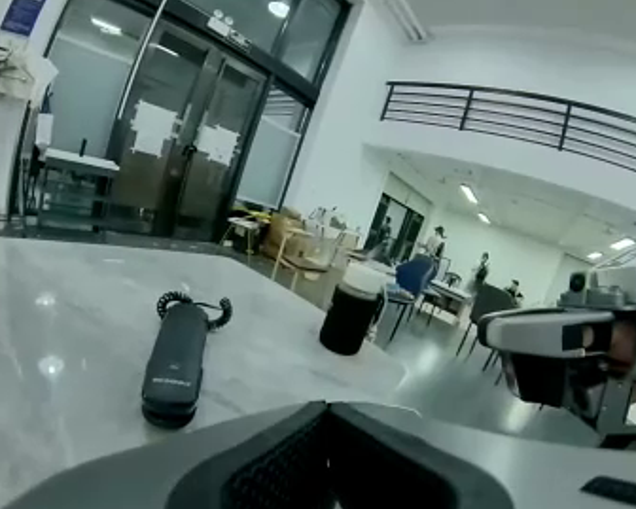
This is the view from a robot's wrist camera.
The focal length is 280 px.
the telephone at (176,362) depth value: 25 cm.
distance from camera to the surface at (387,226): 570 cm.
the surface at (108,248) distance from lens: 59 cm.
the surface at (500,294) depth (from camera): 243 cm.
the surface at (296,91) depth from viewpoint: 401 cm.
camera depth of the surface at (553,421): 186 cm.
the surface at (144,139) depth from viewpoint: 285 cm.
